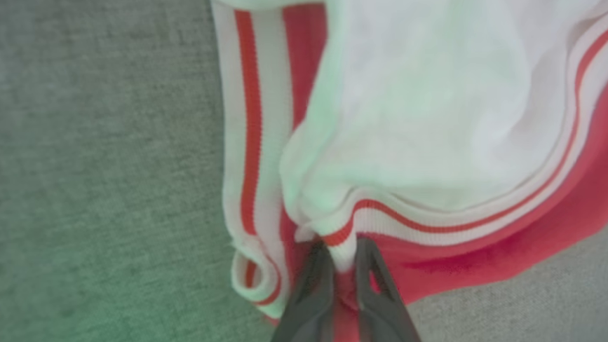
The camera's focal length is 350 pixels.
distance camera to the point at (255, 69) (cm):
9.7
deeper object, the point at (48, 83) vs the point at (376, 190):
point at (376, 190)
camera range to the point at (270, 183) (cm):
10.2
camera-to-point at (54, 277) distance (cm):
9.0
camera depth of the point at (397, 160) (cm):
10.3
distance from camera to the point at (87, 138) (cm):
8.8
